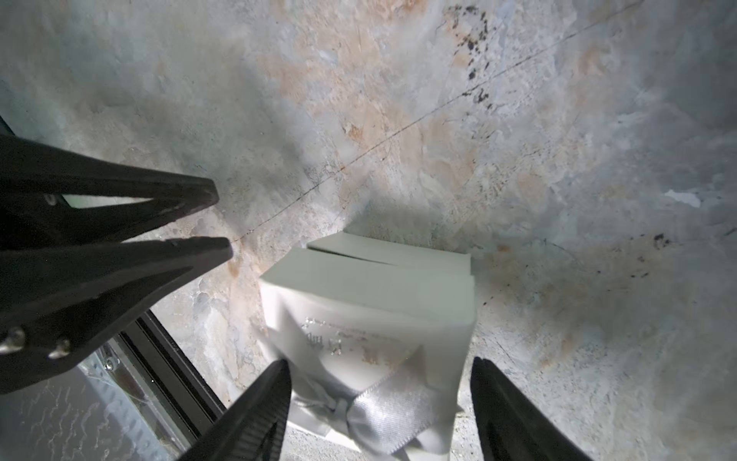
(1) What margin of depth does the point at (465, 84) have over the point at (397, 424) (millimeters)?
Solution: The point at (465, 84) sits 30 millimetres further back.
(2) Is the point at (619, 236) in excess of 80 millimetres from the lens?
Solution: Yes.
(3) How far off is the point at (173, 296) from whoever took this picture (millimeters)?
Solution: Its depth is about 204 millimetres.
(4) Estimate the camera's range to the point at (472, 44). I need it in millimeters.
Solution: Roughly 116 millimetres.
(5) What depth would a depth sensor at the camera report for the point at (235, 105) (millimeters)?
Solution: 161 millimetres, roughly.
